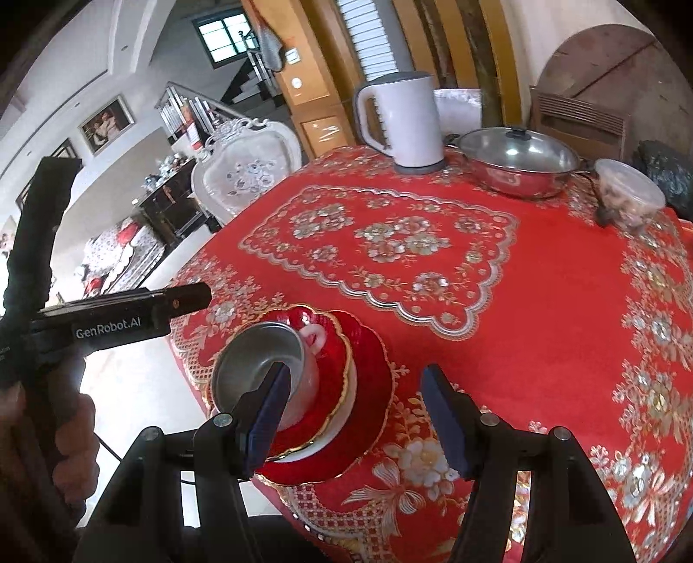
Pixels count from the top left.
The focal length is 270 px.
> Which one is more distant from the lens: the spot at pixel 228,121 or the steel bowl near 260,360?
the spot at pixel 228,121
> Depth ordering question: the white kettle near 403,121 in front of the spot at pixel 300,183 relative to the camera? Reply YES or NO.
YES
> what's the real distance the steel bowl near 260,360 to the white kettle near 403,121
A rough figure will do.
approx. 21 inches
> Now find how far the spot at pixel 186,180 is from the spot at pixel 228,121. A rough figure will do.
approx. 103 inches
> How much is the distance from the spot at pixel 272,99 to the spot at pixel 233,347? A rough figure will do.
approx. 154 inches
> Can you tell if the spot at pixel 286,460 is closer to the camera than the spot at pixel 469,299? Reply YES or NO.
YES
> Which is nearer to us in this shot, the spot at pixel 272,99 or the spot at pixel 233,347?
the spot at pixel 233,347
